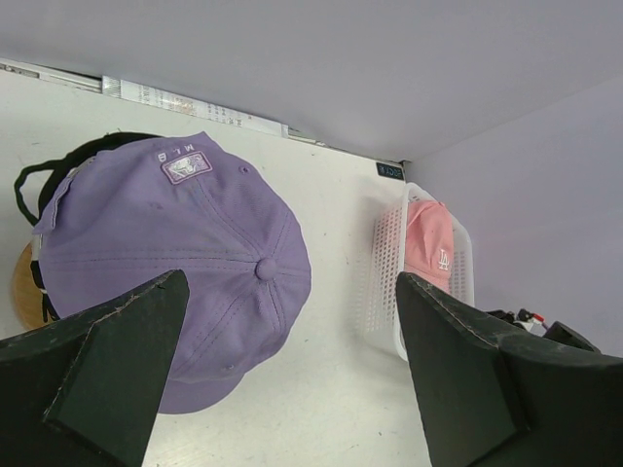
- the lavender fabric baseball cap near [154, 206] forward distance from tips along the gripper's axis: 7.5 centimetres.
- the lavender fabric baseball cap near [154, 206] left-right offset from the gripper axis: 8.4 centimetres to the left.
